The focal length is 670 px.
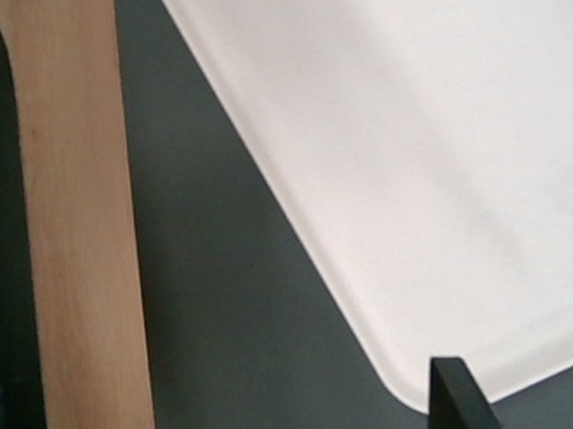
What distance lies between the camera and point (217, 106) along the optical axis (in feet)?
1.286

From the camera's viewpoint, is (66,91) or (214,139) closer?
(66,91)

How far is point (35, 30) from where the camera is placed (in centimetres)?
19.3

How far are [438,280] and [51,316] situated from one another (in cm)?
22.9

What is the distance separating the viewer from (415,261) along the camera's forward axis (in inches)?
14.43

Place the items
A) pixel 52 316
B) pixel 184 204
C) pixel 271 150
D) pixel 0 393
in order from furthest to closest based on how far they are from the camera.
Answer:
pixel 184 204 > pixel 271 150 > pixel 52 316 > pixel 0 393

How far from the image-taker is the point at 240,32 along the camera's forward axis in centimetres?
37.9

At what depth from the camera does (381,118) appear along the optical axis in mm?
362

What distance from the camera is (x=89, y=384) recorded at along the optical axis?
0.202m

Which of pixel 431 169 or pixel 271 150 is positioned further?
pixel 271 150

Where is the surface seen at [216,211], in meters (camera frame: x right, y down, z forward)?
(-0.042, -0.003, 0.401)

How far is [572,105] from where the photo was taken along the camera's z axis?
1.090 ft

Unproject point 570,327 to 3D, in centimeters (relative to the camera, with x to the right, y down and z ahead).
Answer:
(14.2, 5.6, 34.6)

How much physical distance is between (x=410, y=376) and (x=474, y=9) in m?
0.198

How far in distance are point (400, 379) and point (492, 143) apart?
0.136 metres

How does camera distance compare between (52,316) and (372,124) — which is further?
(372,124)

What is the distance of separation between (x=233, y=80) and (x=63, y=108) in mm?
191

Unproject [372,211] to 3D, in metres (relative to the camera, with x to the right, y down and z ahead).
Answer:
(0.047, -0.003, 0.370)

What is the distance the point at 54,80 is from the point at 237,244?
8.35 inches

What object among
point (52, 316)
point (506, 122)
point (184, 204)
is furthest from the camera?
point (184, 204)

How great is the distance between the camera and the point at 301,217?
0.383 m

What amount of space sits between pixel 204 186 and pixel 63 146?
0.201 m

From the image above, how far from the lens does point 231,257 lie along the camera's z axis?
1.321 feet
